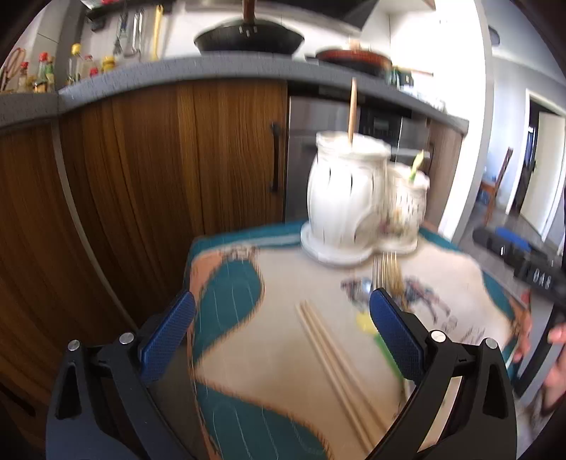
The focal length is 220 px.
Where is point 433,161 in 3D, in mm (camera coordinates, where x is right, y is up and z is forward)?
(646, 299, 716)

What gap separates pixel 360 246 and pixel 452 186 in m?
1.111

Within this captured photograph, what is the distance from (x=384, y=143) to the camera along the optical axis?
554 millimetres

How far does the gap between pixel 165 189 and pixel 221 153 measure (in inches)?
5.12

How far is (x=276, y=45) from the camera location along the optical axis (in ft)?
1.527

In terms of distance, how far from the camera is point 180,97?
29.9cm

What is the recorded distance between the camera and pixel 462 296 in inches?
8.36

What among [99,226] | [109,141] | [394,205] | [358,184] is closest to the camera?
[358,184]

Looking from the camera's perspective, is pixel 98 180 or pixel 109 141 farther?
pixel 98 180

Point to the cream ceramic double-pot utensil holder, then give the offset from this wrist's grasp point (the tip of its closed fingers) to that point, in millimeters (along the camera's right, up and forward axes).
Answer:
(348, 202), offset (70, 65, 81)

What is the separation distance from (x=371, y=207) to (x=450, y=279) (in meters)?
0.185

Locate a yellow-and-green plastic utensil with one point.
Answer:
(368, 327)

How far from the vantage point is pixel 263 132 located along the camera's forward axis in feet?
1.321

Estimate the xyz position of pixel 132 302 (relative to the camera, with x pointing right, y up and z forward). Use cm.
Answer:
(-38.7, -18.3, 45.2)

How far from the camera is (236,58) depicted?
0.279 metres

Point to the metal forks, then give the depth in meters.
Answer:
(386, 272), 0.263 meters

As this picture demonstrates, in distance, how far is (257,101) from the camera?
0.363m

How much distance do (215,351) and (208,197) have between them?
32.3cm

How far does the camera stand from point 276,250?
29.4cm

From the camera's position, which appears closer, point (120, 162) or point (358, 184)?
point (358, 184)
